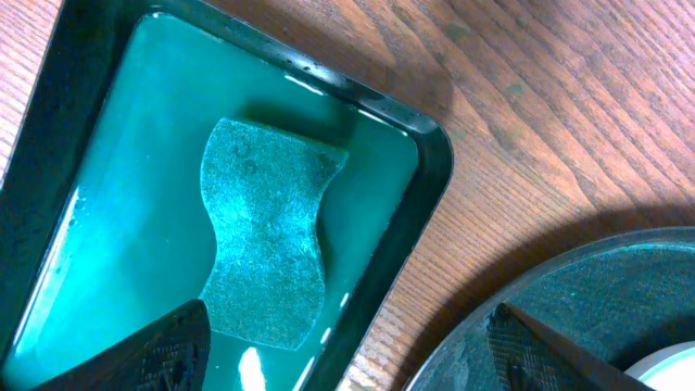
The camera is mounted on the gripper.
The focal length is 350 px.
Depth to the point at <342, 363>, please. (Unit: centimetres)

20.0 centimetres

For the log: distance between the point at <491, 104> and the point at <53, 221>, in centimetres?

25.7 centimetres

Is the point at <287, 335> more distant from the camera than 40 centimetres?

No

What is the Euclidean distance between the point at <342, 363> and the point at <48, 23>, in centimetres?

24.5 centimetres

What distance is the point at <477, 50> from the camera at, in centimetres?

20.2 centimetres

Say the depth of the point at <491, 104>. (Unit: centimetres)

20.7 centimetres

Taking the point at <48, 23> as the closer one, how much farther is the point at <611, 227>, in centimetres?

3.8 centimetres

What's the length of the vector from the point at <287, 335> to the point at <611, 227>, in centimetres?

21.3 centimetres

